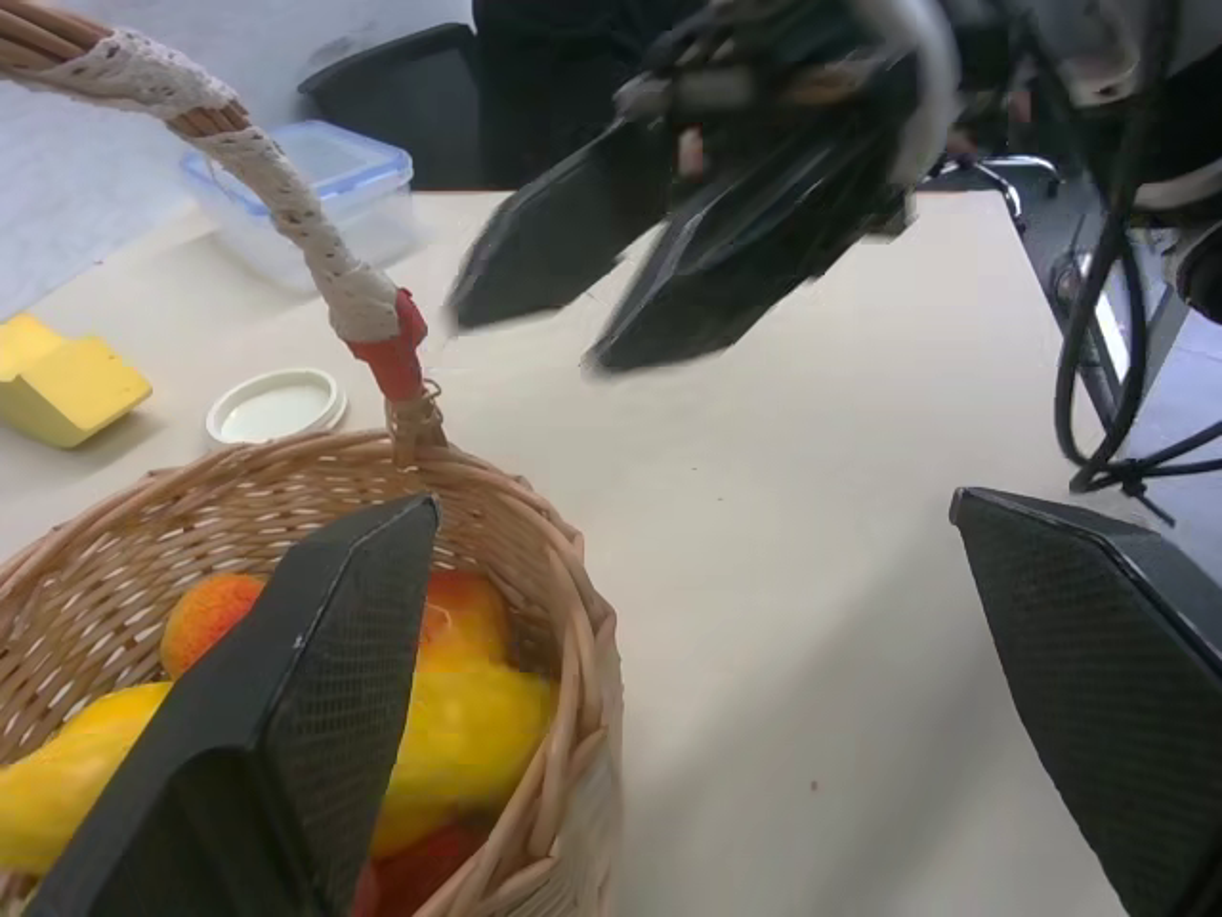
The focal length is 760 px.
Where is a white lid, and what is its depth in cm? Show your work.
Position in the image: (277, 402)
Edge pixels: (207, 419), (344, 392)
Size in the image = √((344 - 207)² + (419 - 392)²) = 140 px
Real size ≈ 8.8 cm
Distance from the camera = focal length · real size / size in the image = 760 · 8.8 / 140 = 47.8 cm
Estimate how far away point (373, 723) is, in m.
0.075
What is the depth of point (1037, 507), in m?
0.089
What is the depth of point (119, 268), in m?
0.708
